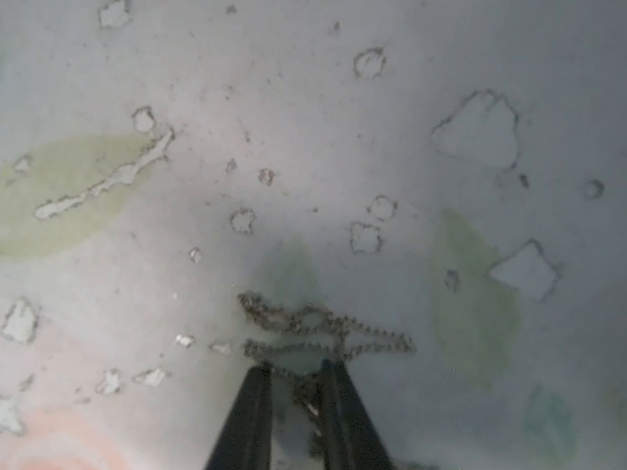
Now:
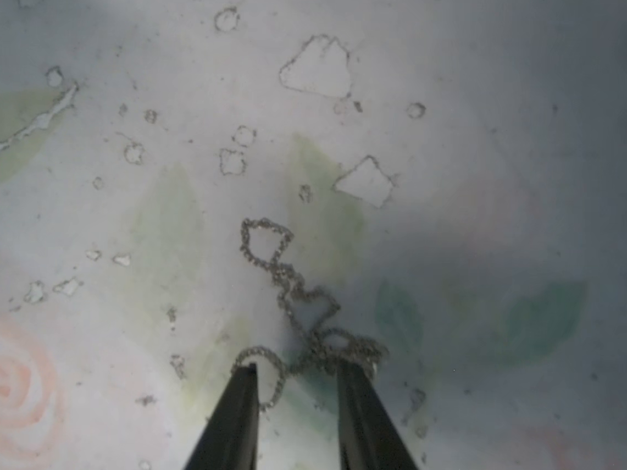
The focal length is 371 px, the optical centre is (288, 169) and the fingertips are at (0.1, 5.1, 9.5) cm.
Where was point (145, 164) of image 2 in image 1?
[256, 235]
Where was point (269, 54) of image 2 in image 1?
[420, 110]
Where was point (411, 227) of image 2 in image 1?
[575, 325]
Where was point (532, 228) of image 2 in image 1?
out of view
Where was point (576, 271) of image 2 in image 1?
out of view
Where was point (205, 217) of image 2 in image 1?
[328, 303]
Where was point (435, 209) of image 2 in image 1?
[605, 305]
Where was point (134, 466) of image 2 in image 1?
out of view
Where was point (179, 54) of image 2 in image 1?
[307, 102]
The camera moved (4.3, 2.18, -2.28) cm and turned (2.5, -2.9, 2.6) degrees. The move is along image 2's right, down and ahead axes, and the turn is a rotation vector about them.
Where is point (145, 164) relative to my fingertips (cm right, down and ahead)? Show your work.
Match in image 1: (256, 235)
Lens distortion: small
With the camera's turn undone = (256, 235) rotated by (-2.5, 2.9, -2.6) degrees = (278, 253)
Disparity in x = 278 − 145 = 133 px
Pixels from centre = 278 − 288 = -10 px
Depth = (focal length × move right − pixels from centre × move ahead) ÷ disparity = (371 × 4.3 − (-10) × (-2.28)) ÷ 133 = (1595.3 − 22.8) ÷ 133 = 1572.5 ÷ 133 = 11.8 cm
Right of the camera = (x − centre x) × depth ÷ focal length = (145 − 288) × 11.8 ÷ 371 = -4.5 cm
Down from the camera = (y − centre y) × depth ÷ focal length = (164 − 169) × 11.8 ÷ 371 = -0.2 cm
Offset = (right, down, depth) − fingertips = (-4.5, -0.2, 11.8) − (0.1, 5.1, 9.5) = (-4.6, -5.3, 2.3) cm
Between the fingers? no
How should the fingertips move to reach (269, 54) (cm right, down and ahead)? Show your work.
Match in image 1: (420, 110)
Lens distortion: small
With the camera's turn undone = (420, 110) rotated by (-2.5, 2.9, -2.6) degrees = (438, 119)
Disparity in x = 438 − 269 = 169 px
Pixels from centre = 438 − 288 = 150 px
Depth = (focal length × move right − pixels from centre × move ahead) ÷ disparity = (371 × 4.3 − 150 × (-2.28)) ÷ 169 = (1595.3 − (-342)) ÷ 169 = 1937.3 ÷ 169 = 11.5 cm
Right of the camera ≈ -0.6 cm
Down from the camera ≈ -3.3 cm
Offset = (right, down, depth) − fingertips = (-0.6, -3.3, 11.5) − (0.1, 5.1, 9.5) = (-0.7, -8.4, 2.0) cm
Between the fingers? no
